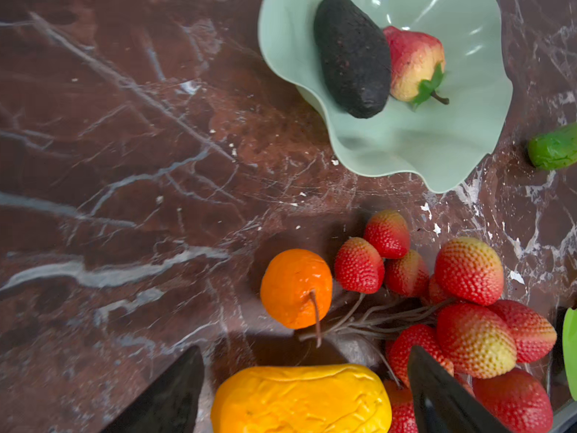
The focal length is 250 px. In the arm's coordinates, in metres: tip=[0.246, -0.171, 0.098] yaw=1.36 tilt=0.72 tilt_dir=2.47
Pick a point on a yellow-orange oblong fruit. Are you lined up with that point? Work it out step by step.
Yellow-orange oblong fruit: at (322, 403)
Going straight down, the gripper lands at: (256, 315)
Offset right in the image ~ 0.033 m
Offset up in the image ~ -0.043 m
Image right, in the arm's axes = (cos(yaw), sin(yaw)) = (cos(1.36), sin(1.36)) = (0.209, 0.978)
Image up, in the arm's axes = (-sin(yaw), cos(yaw)) = (-0.978, 0.209)
Move = offset right * image right + offset up * image up = 0.033 * (0.209, 0.978) + (-0.043) * (-0.978, 0.209) = (0.049, 0.023) m
New position = tip + move = (0.246, -0.171) + (0.049, 0.023) = (0.295, -0.148) m
Distance to move = sqrt(0.049**2 + 0.023**2) = 0.054 m
Lined up (within 0.02 m)? 0.054 >= 0.02, so no
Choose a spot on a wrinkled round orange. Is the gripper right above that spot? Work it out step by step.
Wrinkled round orange: at (297, 273)
Going straight down, the gripper lands at: (256, 315)
Offset right in the image ~ 0.017 m
Offset up in the image ~ 0.029 m
Image right, in the arm's axes = (cos(yaw), sin(yaw)) = (cos(1.36), sin(1.36)) = (0.209, 0.978)
Image up, in the arm's axes = (-sin(yaw), cos(yaw)) = (-0.978, 0.209)
Move = offset right * image right + offset up * image up = 0.017 * (0.209, 0.978) + 0.029 * (-0.978, 0.209) = (-0.025, 0.023) m
New position = tip + move = (0.246, -0.171) + (-0.025, 0.023) = (0.221, -0.148) m
Distance to move = sqrt((-0.025)**2 + 0.023**2) = 0.034 m
Lined up (within 0.02 m)? 0.034 >= 0.02, so no
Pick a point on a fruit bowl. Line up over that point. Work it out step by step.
Fruit bowl: at (435, 141)
Going straight down, the gripper lands at: (256, 315)
Offset right in the image ~ 0.146 m
Offset up in the image ~ 0.132 m
Image right, in the arm's axes = (cos(yaw), sin(yaw)) = (cos(1.36), sin(1.36)) = (0.209, 0.978)
Image up, in the arm's axes = (-sin(yaw), cos(yaw)) = (-0.978, 0.209)
Move = offset right * image right + offset up * image up = 0.146 * (0.209, 0.978) + 0.132 * (-0.978, 0.209) = (-0.099, 0.170) m
New position = tip + move = (0.246, -0.171) + (-0.099, 0.170) = (0.147, -0.001) m
Distance to move = sqrt((-0.099)**2 + 0.170**2) = 0.197 m
Already lined up (within 0.02 m)? 0.197 >= 0.02, so no
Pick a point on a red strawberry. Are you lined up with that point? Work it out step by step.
Red strawberry: at (532, 329)
Going straight down, the gripper lands at: (256, 315)
Offset right in the image ~ 0.145 m
Offset up in the image ~ -0.003 m
Image right, in the arm's axes = (cos(yaw), sin(yaw)) = (cos(1.36), sin(1.36)) = (0.209, 0.978)
Image up, in the arm's axes = (-sin(yaw), cos(yaw)) = (-0.978, 0.209)
Move = offset right * image right + offset up * image up = 0.145 * (0.209, 0.978) + (-0.003) * (-0.978, 0.209) = (0.033, 0.141) m
New position = tip + move = (0.246, -0.171) + (0.033, 0.141) = (0.279, -0.030) m
Distance to move = sqrt(0.033**2 + 0.141**2) = 0.145 m
Lined up (within 0.02 m)? 0.145 >= 0.02, so no
